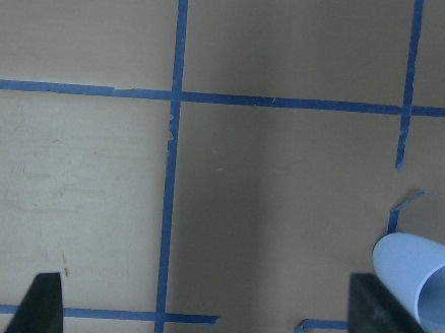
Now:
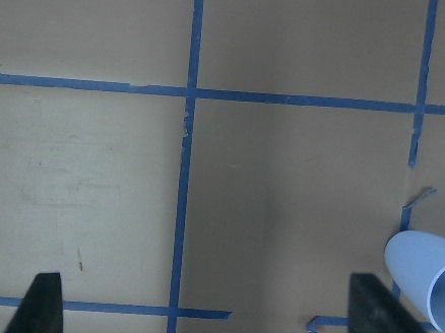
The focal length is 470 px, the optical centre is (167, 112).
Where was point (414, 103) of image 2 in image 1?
[400, 104]
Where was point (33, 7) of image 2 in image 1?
[14, 10]
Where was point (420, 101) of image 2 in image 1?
[406, 102]
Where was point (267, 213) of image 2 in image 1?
[254, 217]
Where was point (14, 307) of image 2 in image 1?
[0, 312]
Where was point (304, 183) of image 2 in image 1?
[291, 186]
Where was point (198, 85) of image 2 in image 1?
[183, 88]
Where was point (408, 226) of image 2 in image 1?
[396, 229]
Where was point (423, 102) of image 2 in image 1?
[409, 103]
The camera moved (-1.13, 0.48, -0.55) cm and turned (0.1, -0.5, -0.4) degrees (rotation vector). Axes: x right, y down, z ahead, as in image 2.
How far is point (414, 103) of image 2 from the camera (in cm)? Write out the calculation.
Match in image 1: (400, 104)
Lens distortion: small
With the camera's turn undone = (400, 104) rotated by (-0.1, 0.5, 0.4) degrees = (405, 106)
Shift in x = 405 - 414 = -9 px, too small to triangulate
Estimated depth ~ 49.3 cm
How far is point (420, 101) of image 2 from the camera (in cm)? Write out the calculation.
Match in image 1: (406, 102)
Lens distortion: small
With the camera's turn undone = (406, 102) rotated by (-0.1, 0.5, 0.4) degrees = (411, 104)
Shift in x = 411 - 420 = -9 px, too small to triangulate
Estimated depth ~ 49.2 cm
